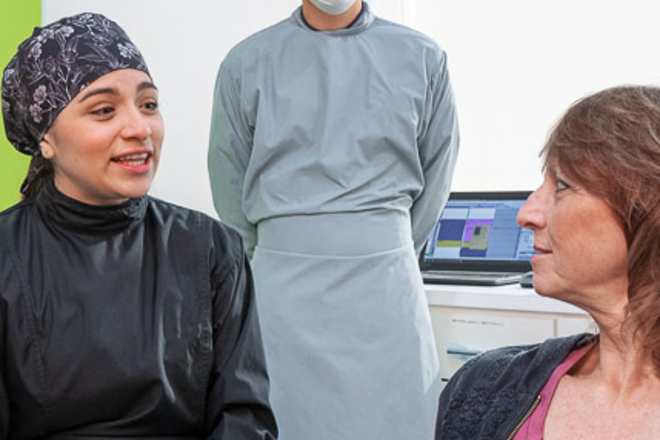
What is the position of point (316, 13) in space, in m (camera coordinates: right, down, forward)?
(-0.03, -0.48, 2.36)

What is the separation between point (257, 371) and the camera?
1.68m

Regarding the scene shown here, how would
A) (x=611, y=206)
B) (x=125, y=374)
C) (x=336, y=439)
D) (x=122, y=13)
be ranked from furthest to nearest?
1. (x=122, y=13)
2. (x=336, y=439)
3. (x=125, y=374)
4. (x=611, y=206)

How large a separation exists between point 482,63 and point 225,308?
6.89 ft

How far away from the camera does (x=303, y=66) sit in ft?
7.61

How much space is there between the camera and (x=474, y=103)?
140 inches

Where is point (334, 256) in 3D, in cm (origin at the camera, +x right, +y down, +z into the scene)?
(1, 8, 224)

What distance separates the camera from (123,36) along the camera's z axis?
1.71 m

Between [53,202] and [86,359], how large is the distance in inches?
10.8

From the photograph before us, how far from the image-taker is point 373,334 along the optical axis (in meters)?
2.24

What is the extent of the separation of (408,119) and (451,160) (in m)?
0.22

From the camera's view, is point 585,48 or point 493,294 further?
point 585,48

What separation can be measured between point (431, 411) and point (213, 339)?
30.3 inches

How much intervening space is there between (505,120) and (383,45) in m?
1.25

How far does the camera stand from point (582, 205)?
119cm

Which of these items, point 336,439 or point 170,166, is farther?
point 170,166

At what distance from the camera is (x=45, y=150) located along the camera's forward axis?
1.66 m

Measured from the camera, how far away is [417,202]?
7.87ft

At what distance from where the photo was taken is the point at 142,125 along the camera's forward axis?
1.64m

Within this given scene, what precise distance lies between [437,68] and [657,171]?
126 cm

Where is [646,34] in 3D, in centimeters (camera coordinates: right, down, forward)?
(98, -58, 308)

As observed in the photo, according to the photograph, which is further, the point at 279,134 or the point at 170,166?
the point at 170,166

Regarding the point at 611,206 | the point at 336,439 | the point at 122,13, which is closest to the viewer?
the point at 611,206
